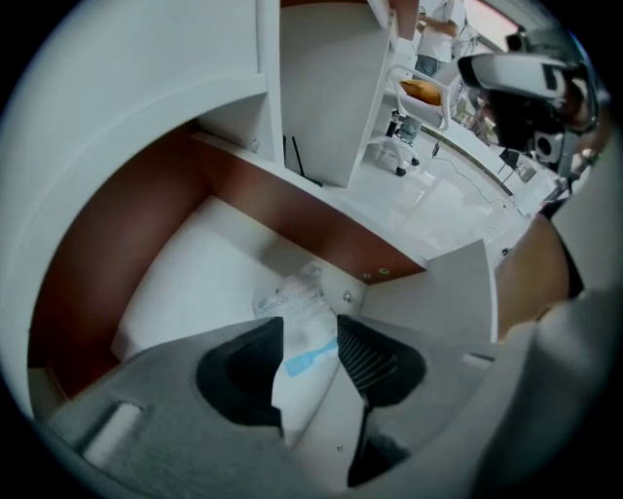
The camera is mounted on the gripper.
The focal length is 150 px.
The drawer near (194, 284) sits 139 millimetres from the camera.
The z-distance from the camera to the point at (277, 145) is 104 millimetres.
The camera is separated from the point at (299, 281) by 165 millimetres.
